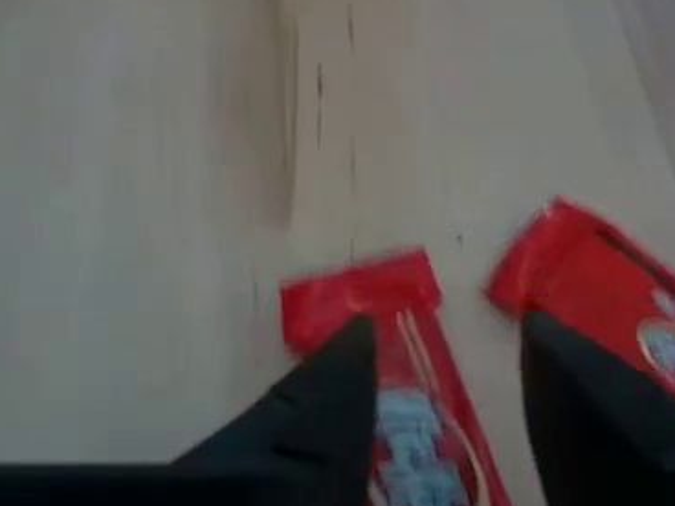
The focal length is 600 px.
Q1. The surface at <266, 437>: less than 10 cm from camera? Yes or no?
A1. yes

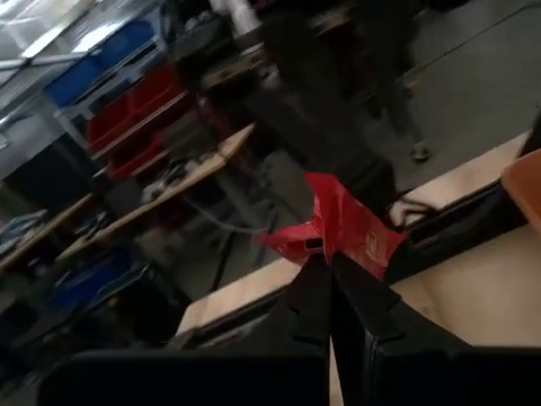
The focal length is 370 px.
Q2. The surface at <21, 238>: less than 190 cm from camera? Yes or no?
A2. no

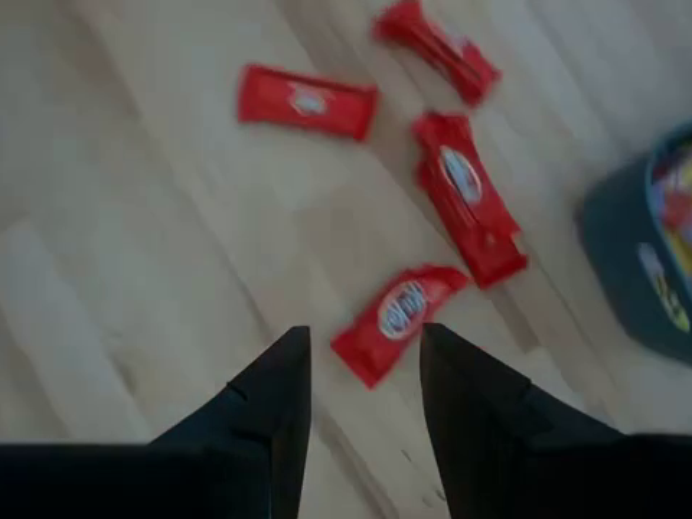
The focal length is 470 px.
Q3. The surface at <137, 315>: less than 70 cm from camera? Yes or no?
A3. yes

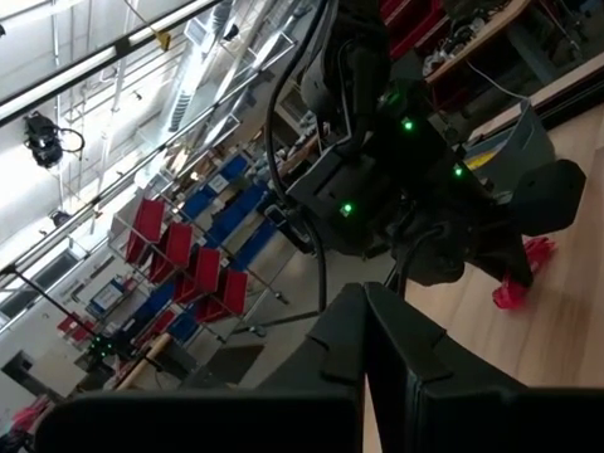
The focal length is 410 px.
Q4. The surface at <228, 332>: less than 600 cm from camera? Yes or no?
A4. yes

